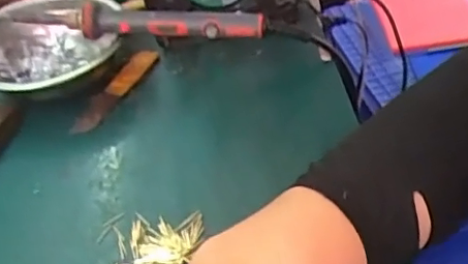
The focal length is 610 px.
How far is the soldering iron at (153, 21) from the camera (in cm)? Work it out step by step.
Edges: (15, 21), (264, 21)
True span across the line of sight: about 18.7 cm
Span in pixels = 264 - 15 = 249 px
Distance from the camera = focal length * true span / span in pixels = 610 * 18.7 / 249 = 45.8 cm
